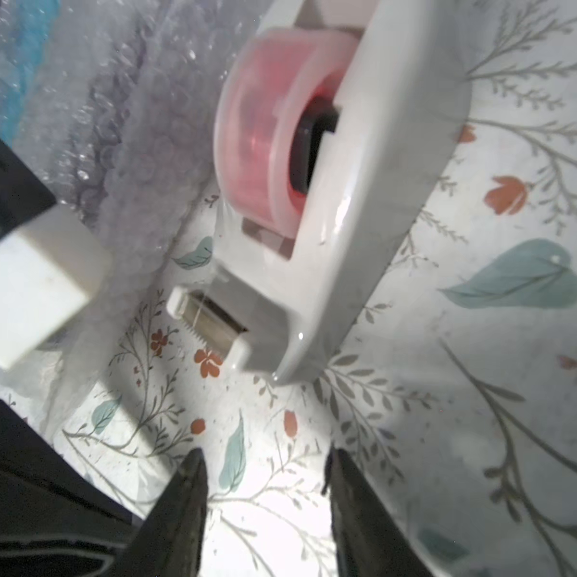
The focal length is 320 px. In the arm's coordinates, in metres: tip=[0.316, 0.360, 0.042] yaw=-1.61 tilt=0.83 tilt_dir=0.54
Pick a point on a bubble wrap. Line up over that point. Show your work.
Bubble wrap: pixel (113, 135)
Going straight down, the gripper lands at: (316, 444)
Offset right in the image ~ -0.057 m
Offset up in the image ~ 0.107 m
Image right, in the arm's axes = (cos(yaw), sin(yaw)) = (cos(-1.61), sin(-1.61)) = (-0.039, -0.999)
Image up, in the arm's axes = (-sin(yaw), cos(yaw)) = (0.999, -0.039)
Move = offset right * image right + offset up * image up = -0.057 * (-0.039, -0.999) + 0.107 * (0.999, -0.039) = (0.109, 0.053) m
Target = tip + move = (0.316, 0.360) + (0.109, 0.053) = (0.425, 0.413) m
Length of the move = sqrt(0.109**2 + 0.053**2) = 0.121 m
Lined up before moving (within 0.02 m)? 0.121 >= 0.02, so no
